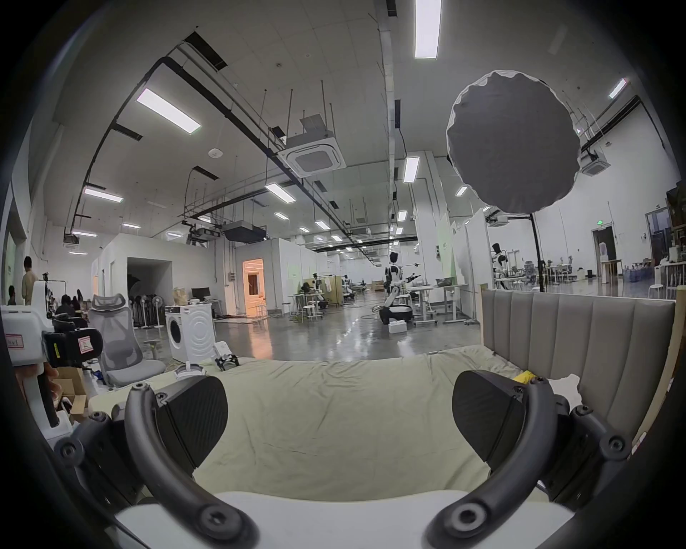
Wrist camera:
Query: Is it the case that the point at (x=240, y=225) lies farther from the camera than the point at (x=342, y=266)? Answer yes or no.
Result: No.
Query: Taking the point at (x=465, y=260) as the closer one, how much farther is the point at (x=176, y=213)?
Result: ~3.30 metres.
Query: Who's closer to the camera, the point at (x=408, y=348) or the point at (x=226, y=137)?
Result: The point at (x=408, y=348).
Query: In this picture, how far from the camera is the point at (x=271, y=156)?
Result: ~3.45 metres.
